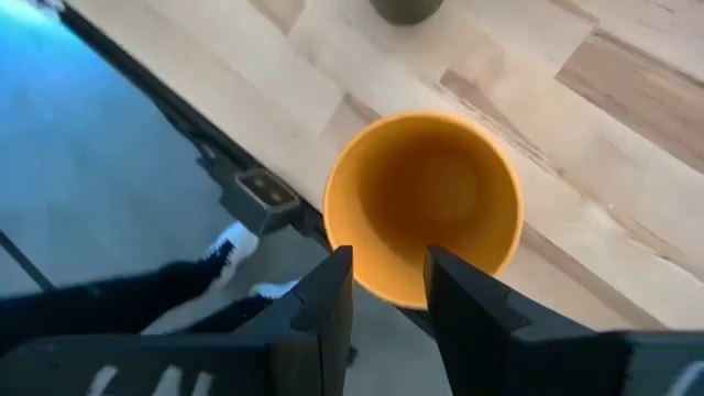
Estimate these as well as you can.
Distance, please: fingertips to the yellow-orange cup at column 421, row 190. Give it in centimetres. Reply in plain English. The gap from the gripper tips to the yellow-orange cup at column 421, row 190 is around 17.0 cm.
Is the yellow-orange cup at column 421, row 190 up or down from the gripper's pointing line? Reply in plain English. To aim directly at the yellow-orange cup at column 421, row 190, the end effector must shift, in its own frame, down.
